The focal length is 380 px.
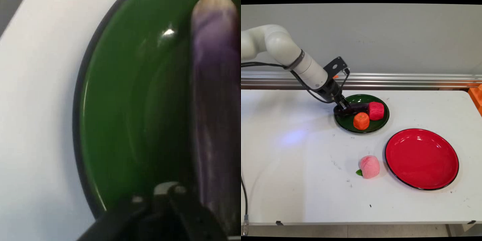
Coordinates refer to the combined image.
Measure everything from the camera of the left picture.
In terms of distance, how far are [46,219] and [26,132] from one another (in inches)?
2.08

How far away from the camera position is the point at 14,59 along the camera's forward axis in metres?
0.250

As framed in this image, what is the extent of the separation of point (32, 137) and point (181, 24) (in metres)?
0.116

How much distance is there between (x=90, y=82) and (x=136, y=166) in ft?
0.182

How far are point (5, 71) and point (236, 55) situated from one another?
5.61 inches

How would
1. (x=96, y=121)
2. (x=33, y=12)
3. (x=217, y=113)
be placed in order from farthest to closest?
1. (x=33, y=12)
2. (x=96, y=121)
3. (x=217, y=113)

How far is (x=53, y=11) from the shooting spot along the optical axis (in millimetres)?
256

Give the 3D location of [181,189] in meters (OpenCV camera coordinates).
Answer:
(0.022, 0.025, 0.138)

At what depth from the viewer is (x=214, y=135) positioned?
176 mm

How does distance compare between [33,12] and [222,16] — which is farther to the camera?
[33,12]

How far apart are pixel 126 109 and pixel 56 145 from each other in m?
0.048

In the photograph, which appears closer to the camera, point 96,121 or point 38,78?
point 96,121

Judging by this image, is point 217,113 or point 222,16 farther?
point 222,16

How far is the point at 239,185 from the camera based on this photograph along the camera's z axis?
0.523ft

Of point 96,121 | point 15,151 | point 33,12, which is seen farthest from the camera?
point 33,12

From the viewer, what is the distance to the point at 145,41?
9.16 inches

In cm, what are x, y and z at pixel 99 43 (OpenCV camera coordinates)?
(-1.2, -4.3, 21.7)

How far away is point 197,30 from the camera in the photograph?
21.9cm

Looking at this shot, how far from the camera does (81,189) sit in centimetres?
22.7

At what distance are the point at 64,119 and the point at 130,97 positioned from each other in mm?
43

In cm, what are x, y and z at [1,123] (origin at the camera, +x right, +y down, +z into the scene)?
(-7.2, 0.2, 24.0)

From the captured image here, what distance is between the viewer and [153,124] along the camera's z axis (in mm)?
231

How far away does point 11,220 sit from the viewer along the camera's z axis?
226 millimetres
